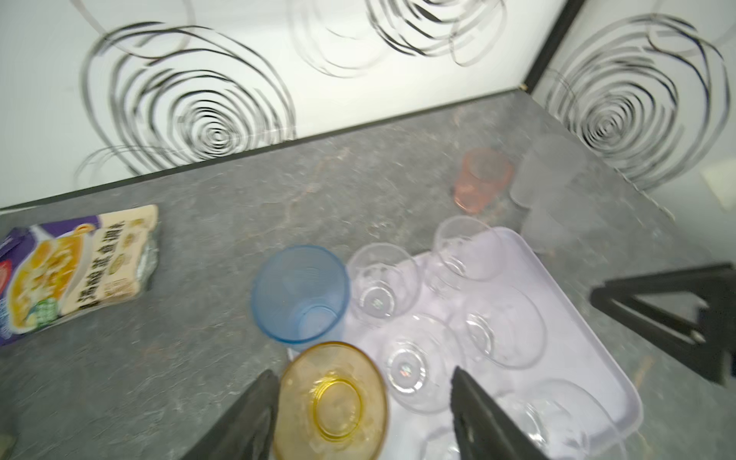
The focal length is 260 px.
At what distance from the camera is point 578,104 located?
1.982ft

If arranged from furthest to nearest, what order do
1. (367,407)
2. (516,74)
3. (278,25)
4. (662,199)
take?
1. (516,74)
2. (662,199)
3. (278,25)
4. (367,407)

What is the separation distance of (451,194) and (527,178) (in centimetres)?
12.2

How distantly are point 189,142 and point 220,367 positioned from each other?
15.35 inches

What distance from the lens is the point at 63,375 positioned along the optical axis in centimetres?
30.5

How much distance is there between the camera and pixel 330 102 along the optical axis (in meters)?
0.531

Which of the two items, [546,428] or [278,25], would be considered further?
[278,25]

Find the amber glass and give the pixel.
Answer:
[331,401]

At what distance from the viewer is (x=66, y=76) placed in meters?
0.362

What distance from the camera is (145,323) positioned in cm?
33.7

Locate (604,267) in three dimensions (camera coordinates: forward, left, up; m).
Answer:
(0.409, -0.380, -0.053)

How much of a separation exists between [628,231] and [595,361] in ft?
0.816

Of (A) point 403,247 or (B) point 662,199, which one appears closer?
(A) point 403,247

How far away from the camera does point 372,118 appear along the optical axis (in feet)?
1.944

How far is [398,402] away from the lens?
0.302 m

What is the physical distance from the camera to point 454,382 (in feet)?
0.301

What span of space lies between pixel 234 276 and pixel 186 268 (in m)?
0.073

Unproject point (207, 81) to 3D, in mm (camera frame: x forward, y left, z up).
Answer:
(429, 263, 235)
